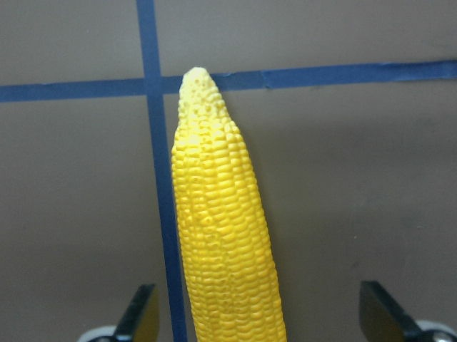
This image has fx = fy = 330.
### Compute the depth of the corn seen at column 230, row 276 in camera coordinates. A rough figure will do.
Somewhere near 16 cm.

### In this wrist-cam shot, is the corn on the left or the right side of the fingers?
The answer is left.

